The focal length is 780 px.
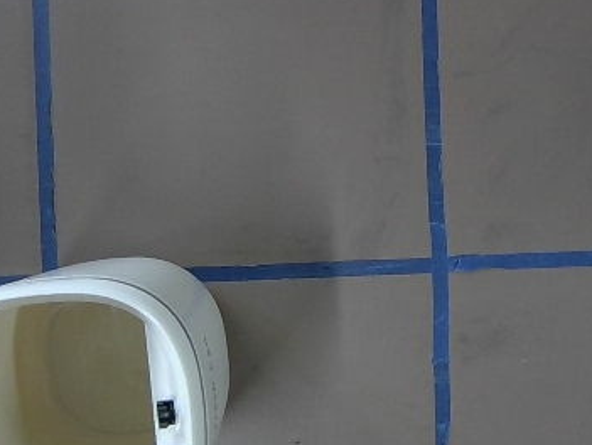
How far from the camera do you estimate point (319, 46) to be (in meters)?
0.48

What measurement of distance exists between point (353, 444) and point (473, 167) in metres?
0.19

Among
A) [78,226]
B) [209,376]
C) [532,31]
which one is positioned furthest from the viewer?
[78,226]

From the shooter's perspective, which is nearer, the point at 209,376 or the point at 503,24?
the point at 209,376

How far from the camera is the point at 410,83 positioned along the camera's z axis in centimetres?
47.7

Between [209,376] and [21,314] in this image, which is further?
[21,314]

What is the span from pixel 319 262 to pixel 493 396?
0.14 metres

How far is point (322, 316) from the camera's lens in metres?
0.49

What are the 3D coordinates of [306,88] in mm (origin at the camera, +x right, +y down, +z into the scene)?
(6, -83, 481)

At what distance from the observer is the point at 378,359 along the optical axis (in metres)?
0.49

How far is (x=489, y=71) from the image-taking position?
472mm

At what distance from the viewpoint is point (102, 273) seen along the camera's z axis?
39.4 centimetres

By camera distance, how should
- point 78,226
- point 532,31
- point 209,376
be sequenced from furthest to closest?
point 78,226, point 532,31, point 209,376

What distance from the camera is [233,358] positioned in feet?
1.64

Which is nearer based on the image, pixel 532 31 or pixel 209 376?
pixel 209 376

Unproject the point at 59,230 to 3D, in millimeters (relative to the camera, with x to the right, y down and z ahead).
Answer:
(-146, 4, 500)

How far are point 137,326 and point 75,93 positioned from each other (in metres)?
0.15

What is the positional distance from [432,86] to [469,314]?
0.14 m

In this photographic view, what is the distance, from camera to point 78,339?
502 mm

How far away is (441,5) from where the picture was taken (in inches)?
18.53

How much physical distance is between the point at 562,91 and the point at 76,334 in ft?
1.11

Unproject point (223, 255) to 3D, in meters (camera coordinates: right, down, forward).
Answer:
(-0.045, 0.020, 0.494)

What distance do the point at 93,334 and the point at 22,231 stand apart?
7.7cm
